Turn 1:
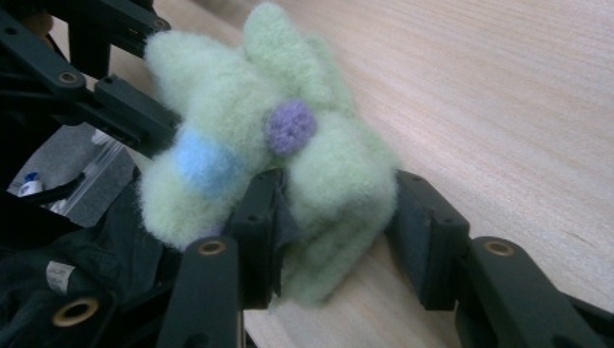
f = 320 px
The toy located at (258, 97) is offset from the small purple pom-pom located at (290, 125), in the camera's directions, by 9 mm to the left, 8 mm up and 1 mm forward.
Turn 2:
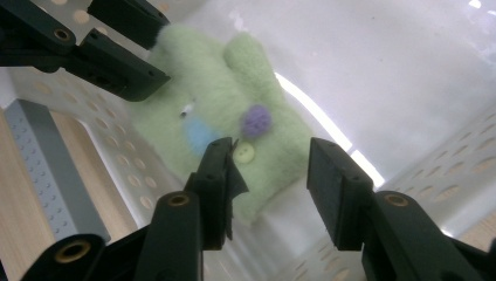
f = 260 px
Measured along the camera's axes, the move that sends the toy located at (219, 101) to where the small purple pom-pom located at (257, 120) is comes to 19 mm to the right, 9 mm down and 0 mm forward.
